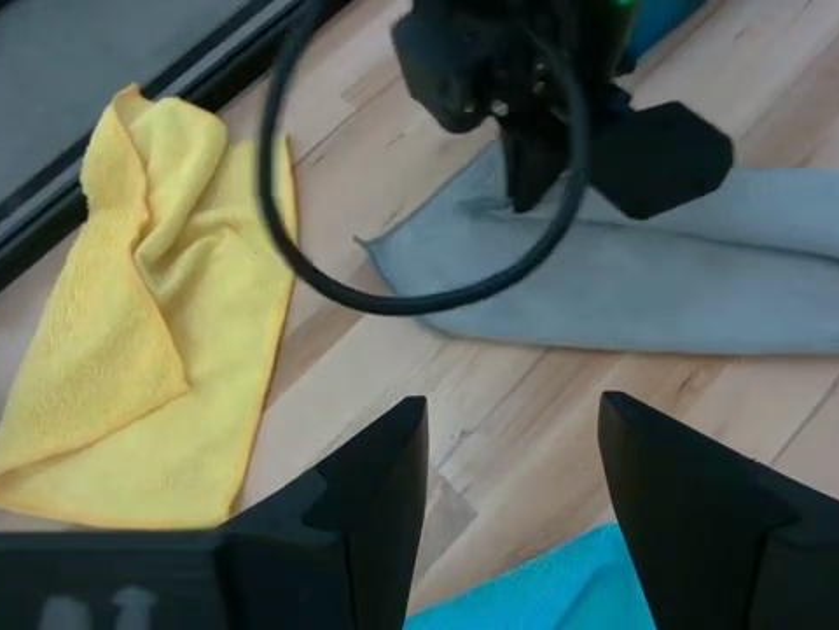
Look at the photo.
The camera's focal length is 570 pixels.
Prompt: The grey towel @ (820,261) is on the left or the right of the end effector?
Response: right

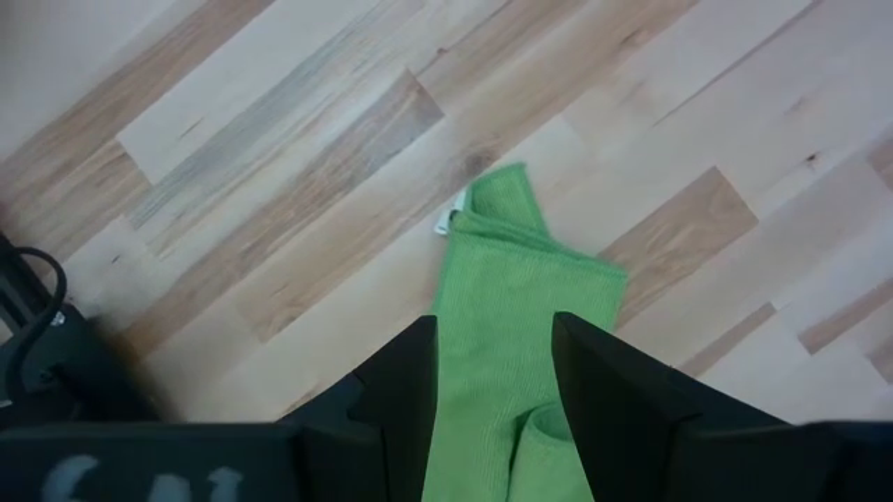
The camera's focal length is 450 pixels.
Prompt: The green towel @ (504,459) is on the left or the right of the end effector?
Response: right

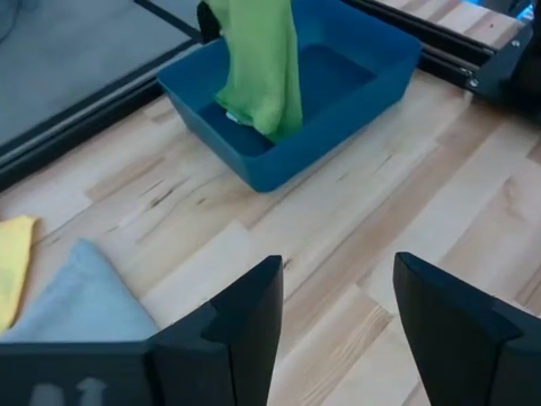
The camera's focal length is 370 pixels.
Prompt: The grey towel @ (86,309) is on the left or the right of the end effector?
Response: left

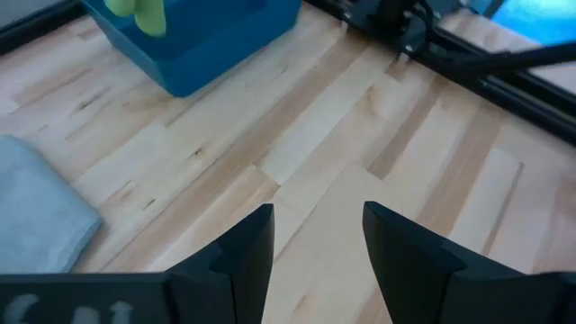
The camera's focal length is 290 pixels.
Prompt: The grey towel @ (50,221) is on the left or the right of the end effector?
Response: left

